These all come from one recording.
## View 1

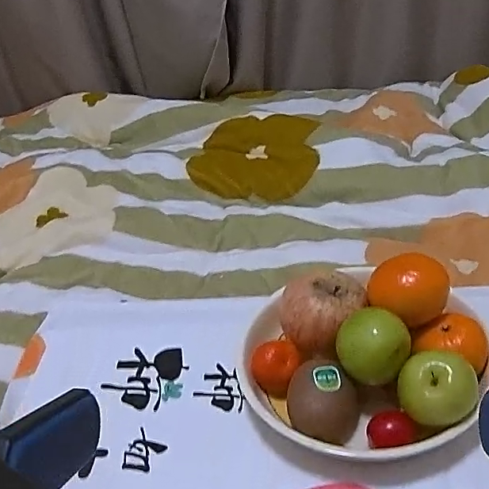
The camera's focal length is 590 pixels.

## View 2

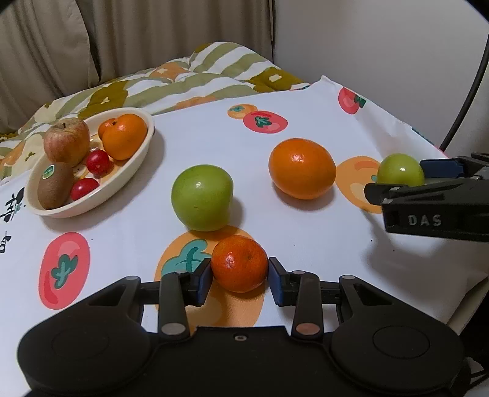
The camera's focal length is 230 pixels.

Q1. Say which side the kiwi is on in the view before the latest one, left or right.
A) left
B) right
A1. B) right

